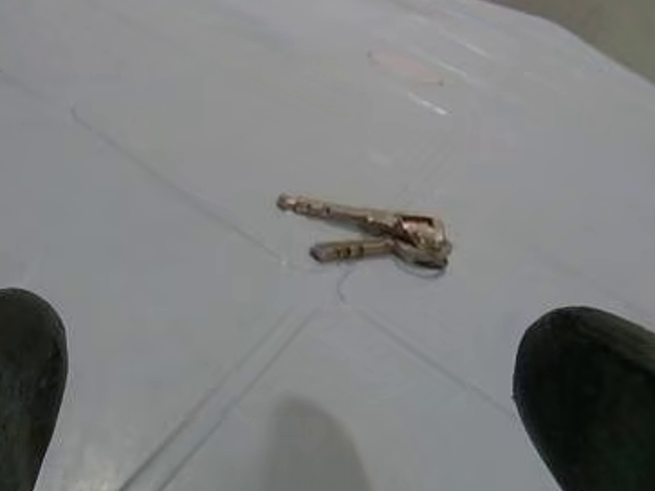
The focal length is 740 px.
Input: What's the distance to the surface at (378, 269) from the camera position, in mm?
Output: 223 millimeters.
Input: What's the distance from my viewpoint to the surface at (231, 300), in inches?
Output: 7.2 inches.
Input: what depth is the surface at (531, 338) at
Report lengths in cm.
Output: 10.4 centimeters.
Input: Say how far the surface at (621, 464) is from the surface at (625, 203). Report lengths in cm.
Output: 32.1 centimeters.
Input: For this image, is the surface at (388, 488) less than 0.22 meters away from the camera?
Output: Yep.
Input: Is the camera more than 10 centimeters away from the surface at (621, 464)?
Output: Nope.
